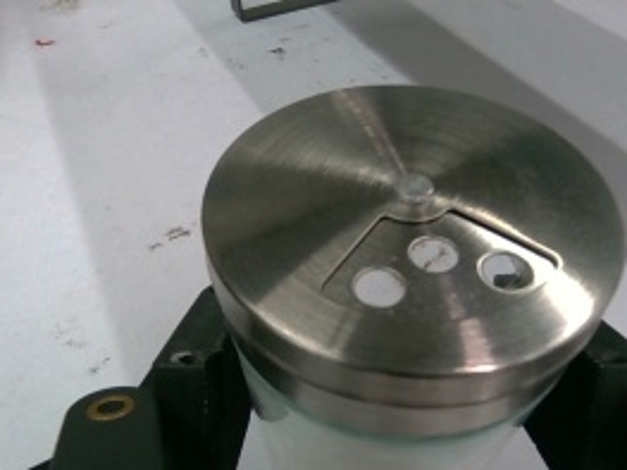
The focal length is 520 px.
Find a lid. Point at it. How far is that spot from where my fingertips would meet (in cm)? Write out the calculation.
Where the fingertips would meet: at (371, 315), depth ≈ 11.2 cm
Lid: at (413, 227), depth ≈ 4.9 cm
Ahead = object depth - fingertip depth = 4.9 - 11.2 = -6.3 cm
Right of the fingertips ≈ -0.1 cm
Down from the fingertips ≈ -1.2 cm
Total distance = √(ahead² + right² + down²) = √((-6.3)² + (-0.1)² + (-1.2)²) = 6.4 cm
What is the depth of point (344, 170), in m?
0.054
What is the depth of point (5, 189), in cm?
21.6
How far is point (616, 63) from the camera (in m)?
0.279
